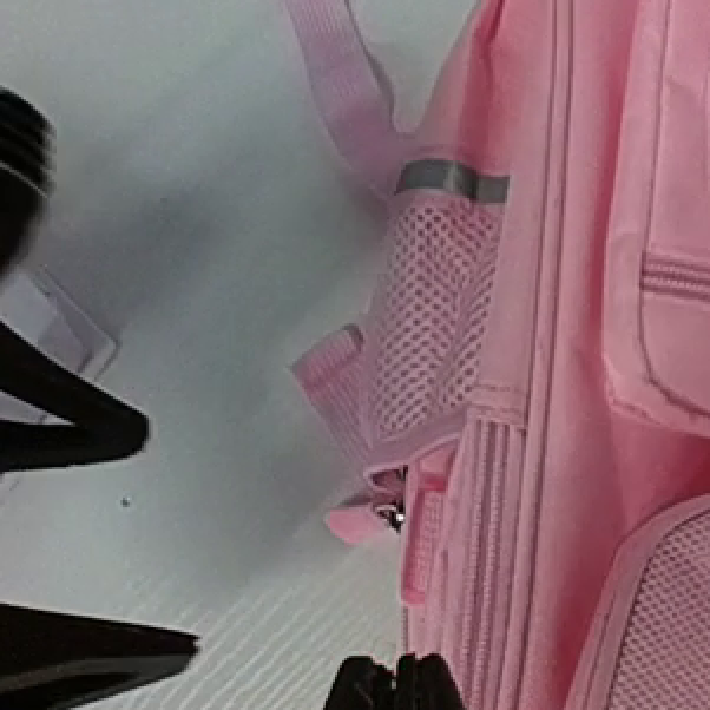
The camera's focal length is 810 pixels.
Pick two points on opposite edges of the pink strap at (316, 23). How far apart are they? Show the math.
True size: about 2.6 cm
Edge pixels: (295, 31), (351, 11)
Size in pixels = sqrt((351 - 295)^2 + (31 - 11)^2) = 59 px
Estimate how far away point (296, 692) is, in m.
0.24
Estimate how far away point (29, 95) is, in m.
0.38
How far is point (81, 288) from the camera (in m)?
0.32
